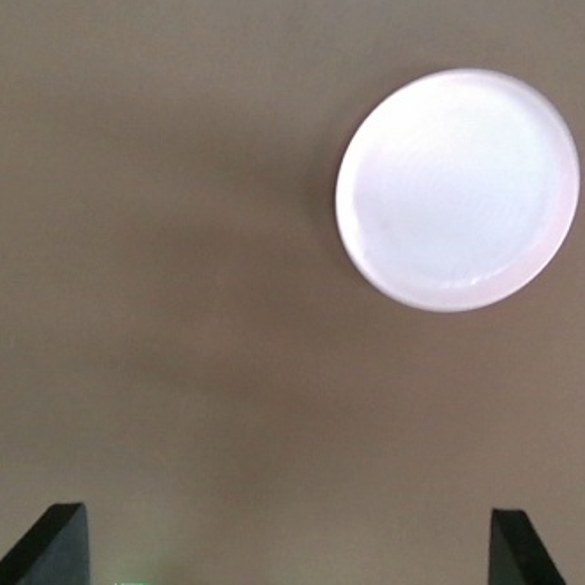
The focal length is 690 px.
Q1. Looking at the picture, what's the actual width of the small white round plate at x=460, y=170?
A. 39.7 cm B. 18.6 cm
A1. B

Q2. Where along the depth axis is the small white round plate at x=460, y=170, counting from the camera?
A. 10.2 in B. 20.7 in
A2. B

